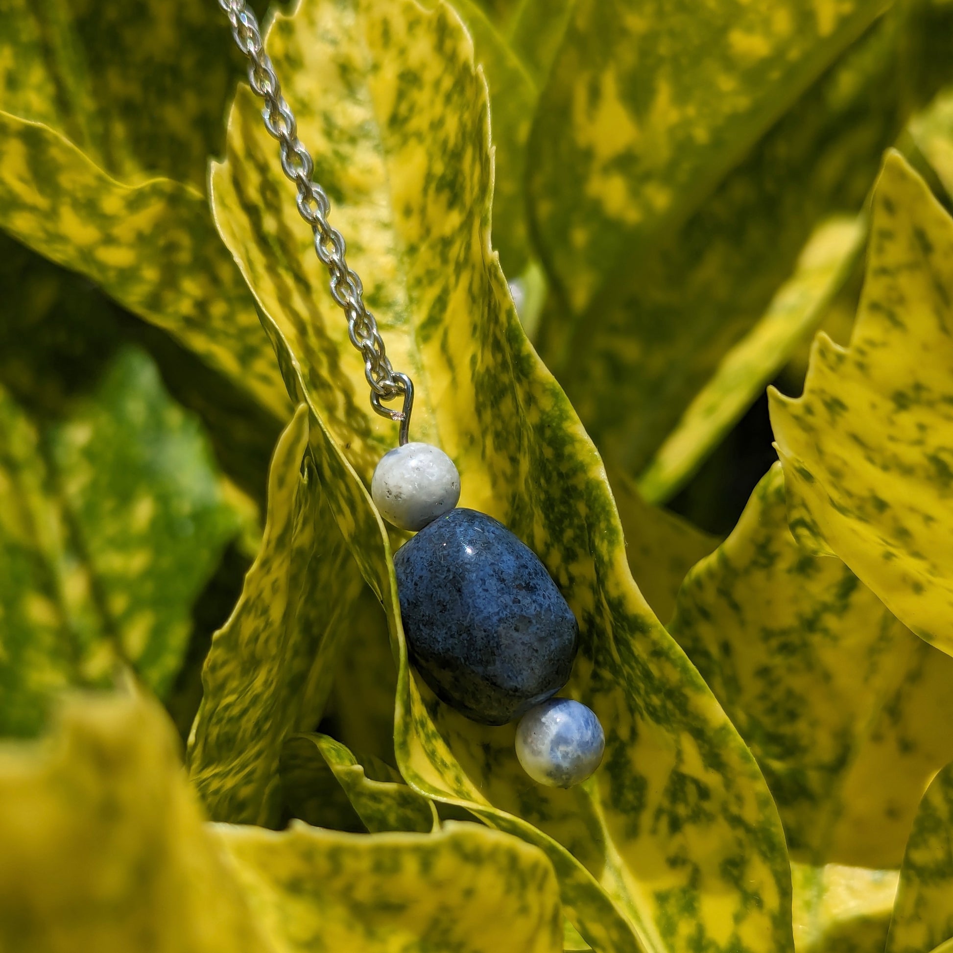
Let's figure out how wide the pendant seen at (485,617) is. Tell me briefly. About 0.4 inches across.
